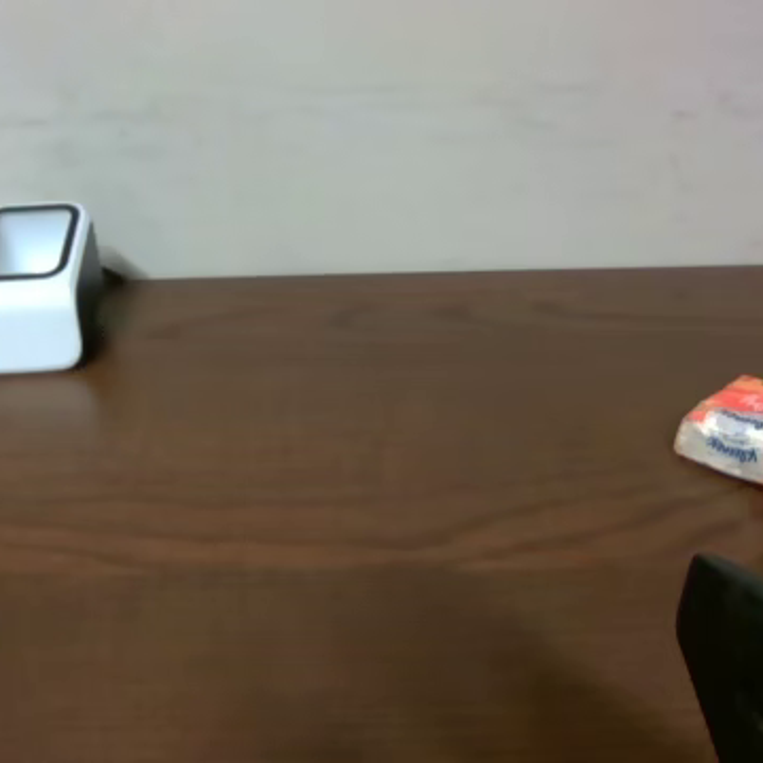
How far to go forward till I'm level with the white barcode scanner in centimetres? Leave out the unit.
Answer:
36.5
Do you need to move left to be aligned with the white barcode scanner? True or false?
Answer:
True
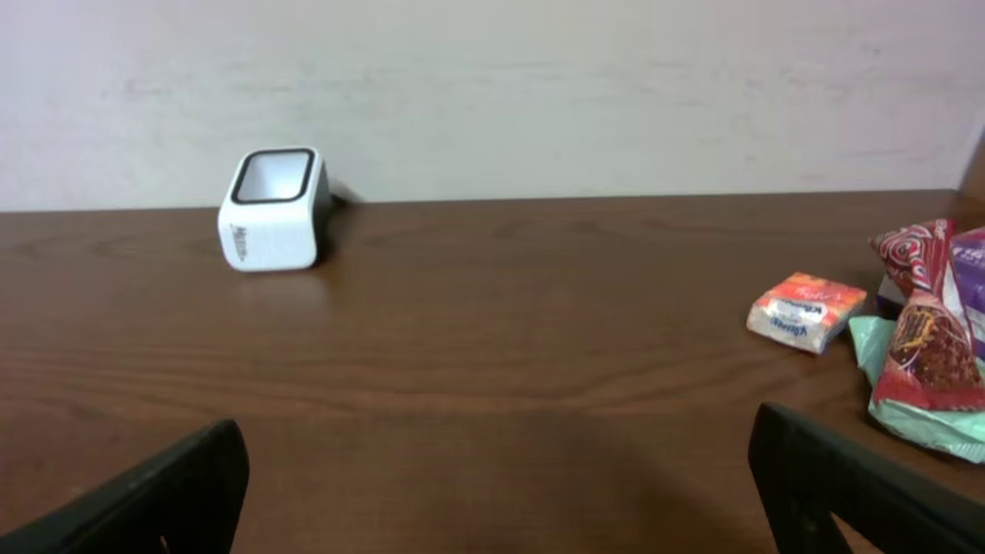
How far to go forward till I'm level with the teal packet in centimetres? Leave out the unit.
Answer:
13.9
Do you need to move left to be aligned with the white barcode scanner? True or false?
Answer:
True
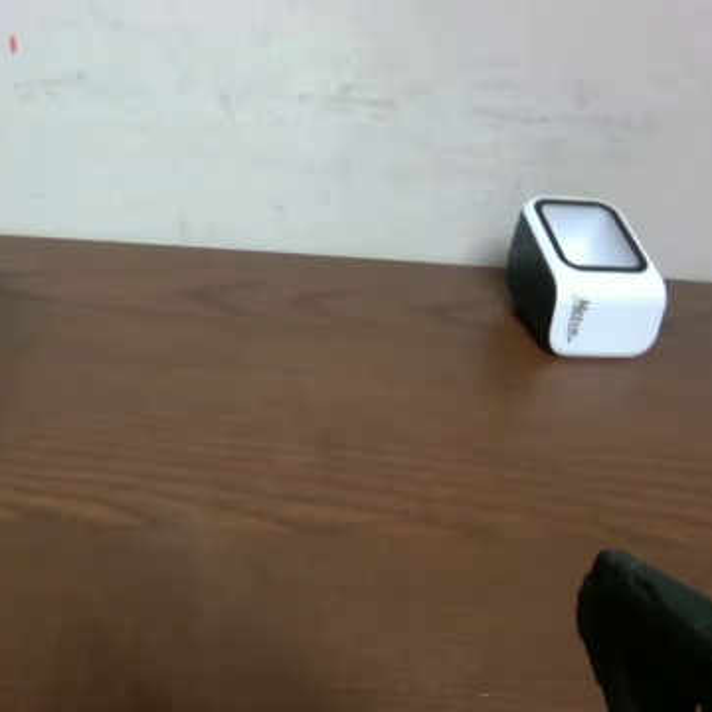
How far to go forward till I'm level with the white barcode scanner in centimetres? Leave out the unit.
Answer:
36.6
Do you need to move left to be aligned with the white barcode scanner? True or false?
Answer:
False
